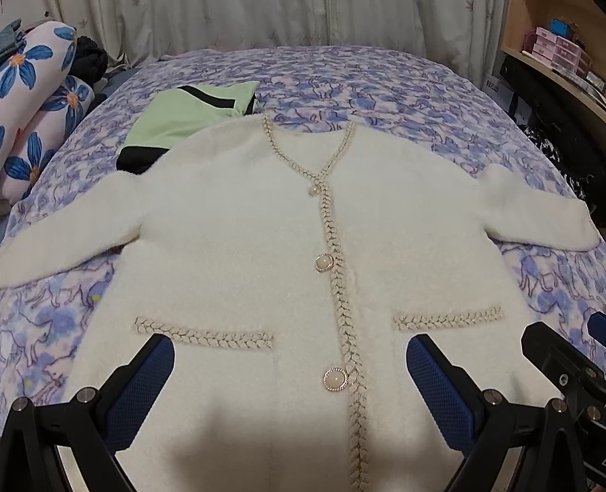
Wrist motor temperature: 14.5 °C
From the camera, how far is the spot at pixel 468,381? Tell me briefly.
7.1 cm, roughly.
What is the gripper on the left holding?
Nothing
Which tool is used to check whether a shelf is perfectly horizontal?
A spirit level
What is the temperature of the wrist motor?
14.5 °C
Tell me the distance between the camera and the bed located at 380,84. Tell me briefly.
It's about 71.1 cm away.
What is the Euclidean distance between the bed located at 380,84 and the spot at pixel 161,213? Tell me briefly.
~71.5 cm
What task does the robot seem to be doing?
It seems to be getting ready to fold a white cardigan laid out flat.
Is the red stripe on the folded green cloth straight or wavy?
The stripe is black, not red.
